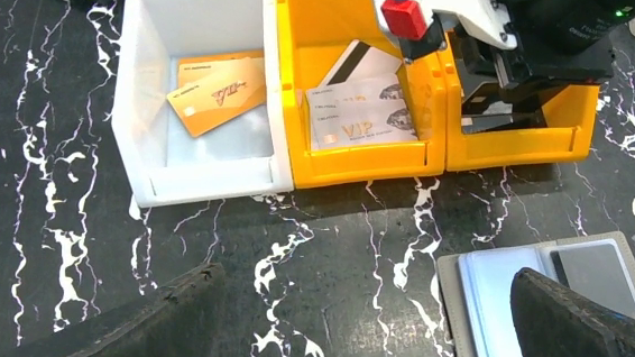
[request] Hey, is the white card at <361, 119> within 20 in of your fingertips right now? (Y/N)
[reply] Y
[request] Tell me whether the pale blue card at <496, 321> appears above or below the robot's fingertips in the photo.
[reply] below
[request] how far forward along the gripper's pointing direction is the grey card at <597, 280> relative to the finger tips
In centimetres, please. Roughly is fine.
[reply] 12
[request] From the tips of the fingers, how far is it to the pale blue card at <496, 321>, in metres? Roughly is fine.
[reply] 0.23
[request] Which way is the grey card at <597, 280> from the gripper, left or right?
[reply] right
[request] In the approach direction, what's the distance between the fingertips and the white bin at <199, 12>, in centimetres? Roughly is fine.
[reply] 33
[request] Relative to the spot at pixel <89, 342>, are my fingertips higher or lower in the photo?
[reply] higher
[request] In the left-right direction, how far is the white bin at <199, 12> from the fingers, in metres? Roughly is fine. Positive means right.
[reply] -0.15
